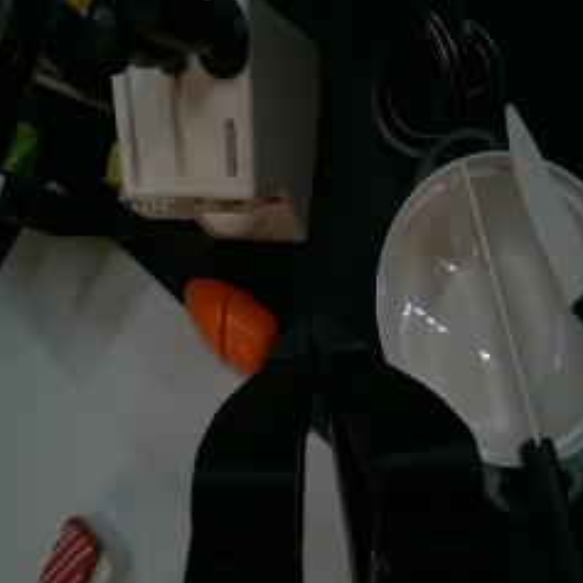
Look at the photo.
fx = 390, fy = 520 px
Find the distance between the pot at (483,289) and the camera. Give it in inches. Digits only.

8.7

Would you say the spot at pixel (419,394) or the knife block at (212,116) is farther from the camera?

knife block at (212,116)

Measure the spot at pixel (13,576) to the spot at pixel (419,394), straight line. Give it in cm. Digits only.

32.1

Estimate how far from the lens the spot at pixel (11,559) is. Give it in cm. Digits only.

27.4

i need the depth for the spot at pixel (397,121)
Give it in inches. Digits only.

9.0

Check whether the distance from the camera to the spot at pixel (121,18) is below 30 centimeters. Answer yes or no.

yes

